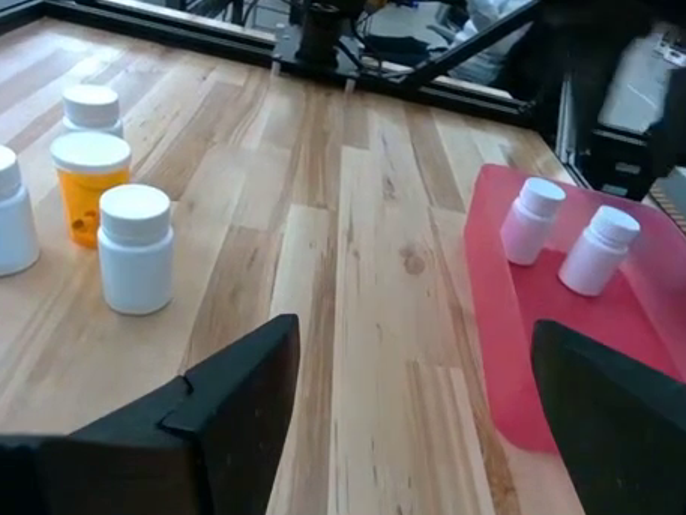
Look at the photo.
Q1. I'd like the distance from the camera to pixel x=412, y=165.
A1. 0.558 meters.

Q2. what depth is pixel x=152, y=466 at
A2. 0.050 meters.

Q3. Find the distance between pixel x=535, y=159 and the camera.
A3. 0.655 meters.

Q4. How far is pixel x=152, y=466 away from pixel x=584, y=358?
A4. 0.070 meters.

